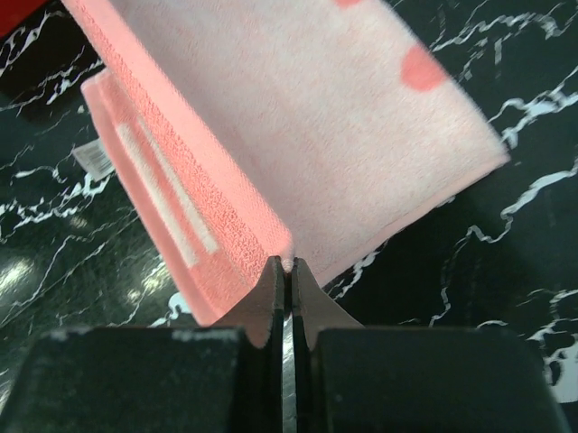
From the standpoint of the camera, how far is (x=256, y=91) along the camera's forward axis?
0.825ft

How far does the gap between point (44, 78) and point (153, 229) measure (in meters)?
0.19

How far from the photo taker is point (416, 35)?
25.4cm

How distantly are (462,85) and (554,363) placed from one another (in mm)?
185

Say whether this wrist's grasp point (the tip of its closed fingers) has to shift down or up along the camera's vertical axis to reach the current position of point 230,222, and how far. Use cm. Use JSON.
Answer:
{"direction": "up", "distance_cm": 1.8}

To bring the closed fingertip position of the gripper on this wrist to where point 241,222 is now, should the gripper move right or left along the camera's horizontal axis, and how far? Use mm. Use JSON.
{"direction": "left", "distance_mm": 21}

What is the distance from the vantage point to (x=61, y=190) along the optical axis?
28.8 centimetres

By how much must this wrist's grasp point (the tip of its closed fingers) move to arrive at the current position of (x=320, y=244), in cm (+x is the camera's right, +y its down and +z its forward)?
(2.0, -0.3, 8.4)

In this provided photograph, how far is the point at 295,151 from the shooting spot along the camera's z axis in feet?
0.80

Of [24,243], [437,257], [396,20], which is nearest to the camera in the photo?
[437,257]

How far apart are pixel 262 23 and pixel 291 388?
25.3cm

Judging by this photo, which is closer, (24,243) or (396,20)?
(396,20)

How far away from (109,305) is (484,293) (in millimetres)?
261

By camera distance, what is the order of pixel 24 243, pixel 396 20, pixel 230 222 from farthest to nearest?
pixel 24 243 → pixel 396 20 → pixel 230 222

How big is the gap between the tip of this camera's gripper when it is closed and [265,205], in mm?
28

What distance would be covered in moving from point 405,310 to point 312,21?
0.21m

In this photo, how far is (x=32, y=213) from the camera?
29.0cm

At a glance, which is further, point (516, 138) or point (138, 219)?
point (138, 219)

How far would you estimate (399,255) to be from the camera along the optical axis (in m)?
0.23

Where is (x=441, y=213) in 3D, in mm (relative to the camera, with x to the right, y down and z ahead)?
(97, -5, 231)

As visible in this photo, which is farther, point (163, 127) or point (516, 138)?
point (516, 138)

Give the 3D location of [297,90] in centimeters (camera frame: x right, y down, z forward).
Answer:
(0.3, -9.2, 25.0)

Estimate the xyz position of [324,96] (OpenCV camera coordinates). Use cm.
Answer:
(2.2, -8.7, 24.8)

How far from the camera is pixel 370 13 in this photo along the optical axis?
10.06 inches

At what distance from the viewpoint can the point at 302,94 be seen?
0.817 ft

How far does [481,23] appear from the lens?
24.7 cm
